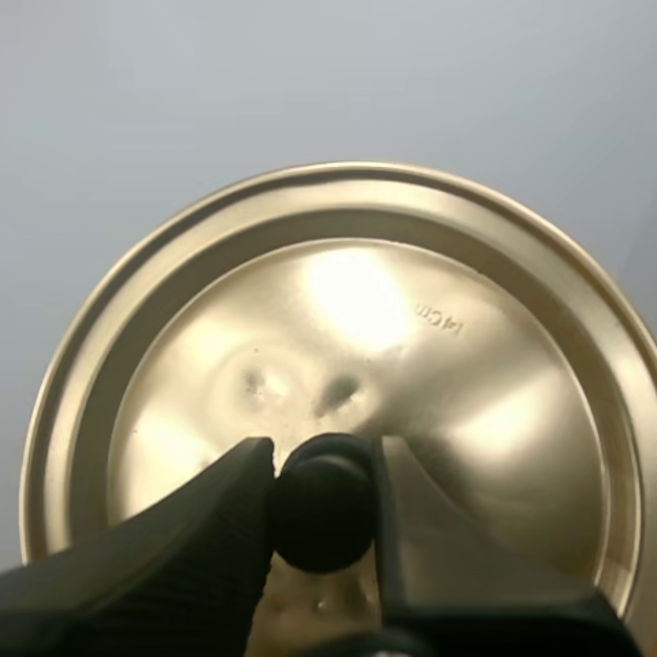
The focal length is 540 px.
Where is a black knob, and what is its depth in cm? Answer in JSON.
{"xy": [323, 518], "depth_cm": 11.5}
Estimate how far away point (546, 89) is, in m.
0.487
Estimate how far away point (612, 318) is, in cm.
13.1
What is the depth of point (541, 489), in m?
0.137
